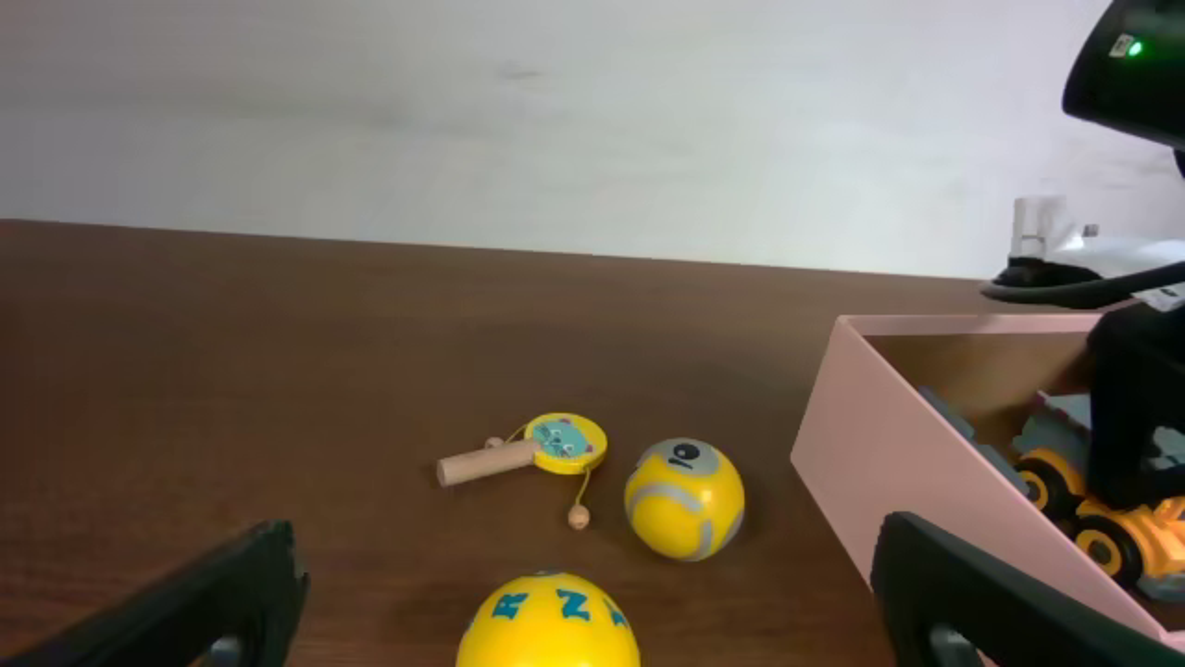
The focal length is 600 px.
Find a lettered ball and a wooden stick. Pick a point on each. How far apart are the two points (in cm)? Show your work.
Lettered ball: at (686, 491), depth ≈ 27.3 cm
Wooden stick: at (478, 464), depth ≈ 32.8 cm
Gap across the image ≈ 10.5 cm
Depth gap = 32.8 - 27.3 = 5.5 cm
Straight-line distance = √(gap across the image² + depth gap²) = √(10.5² + 5.5²) = 11.9 cm
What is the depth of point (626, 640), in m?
0.207
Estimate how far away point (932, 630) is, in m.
0.082
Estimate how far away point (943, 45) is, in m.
0.540
